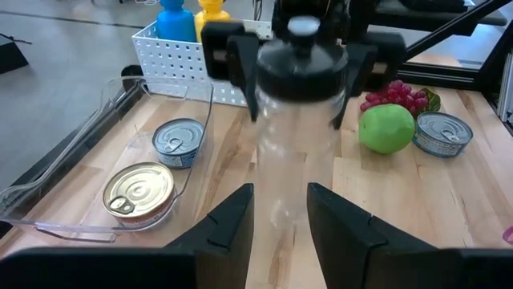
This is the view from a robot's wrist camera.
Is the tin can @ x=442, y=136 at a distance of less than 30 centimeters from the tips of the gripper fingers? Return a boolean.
False

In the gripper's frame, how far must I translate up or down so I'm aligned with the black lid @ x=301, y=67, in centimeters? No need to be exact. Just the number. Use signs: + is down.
-5

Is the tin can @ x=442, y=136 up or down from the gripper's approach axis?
down

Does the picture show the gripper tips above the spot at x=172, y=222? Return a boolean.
True

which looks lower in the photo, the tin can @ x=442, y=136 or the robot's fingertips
The robot's fingertips

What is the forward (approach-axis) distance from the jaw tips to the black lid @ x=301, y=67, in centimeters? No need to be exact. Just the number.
8

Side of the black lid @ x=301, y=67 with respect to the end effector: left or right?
right

